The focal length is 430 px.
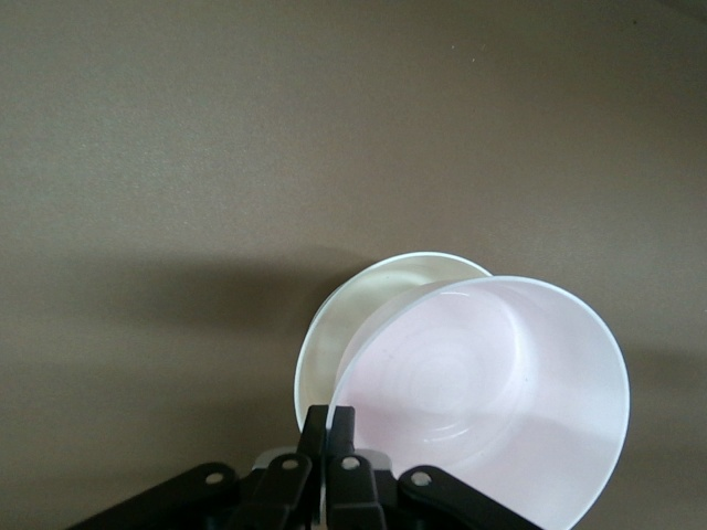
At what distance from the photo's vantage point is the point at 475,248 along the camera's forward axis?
25.4cm

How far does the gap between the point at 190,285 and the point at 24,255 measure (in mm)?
69

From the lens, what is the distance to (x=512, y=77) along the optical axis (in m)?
0.250

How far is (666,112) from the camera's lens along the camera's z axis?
0.289 m

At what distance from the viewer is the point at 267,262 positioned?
218mm

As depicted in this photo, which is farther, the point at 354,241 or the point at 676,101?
the point at 676,101

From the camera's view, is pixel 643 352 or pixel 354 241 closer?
pixel 354 241

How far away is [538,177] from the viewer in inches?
10.34

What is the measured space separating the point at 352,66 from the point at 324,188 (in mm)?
65

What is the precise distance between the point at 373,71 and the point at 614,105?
166 mm

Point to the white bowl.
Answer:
(360, 316)

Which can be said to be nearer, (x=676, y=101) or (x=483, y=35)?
(x=483, y=35)

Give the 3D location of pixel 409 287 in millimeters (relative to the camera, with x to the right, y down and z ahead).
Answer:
(29, 10, 235)

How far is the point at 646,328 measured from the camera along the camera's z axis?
304 millimetres

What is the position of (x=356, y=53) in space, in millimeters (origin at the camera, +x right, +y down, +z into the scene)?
(0, -112, 221)

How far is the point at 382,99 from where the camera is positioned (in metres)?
0.228

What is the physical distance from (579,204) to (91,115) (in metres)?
0.276

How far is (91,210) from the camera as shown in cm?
19.2
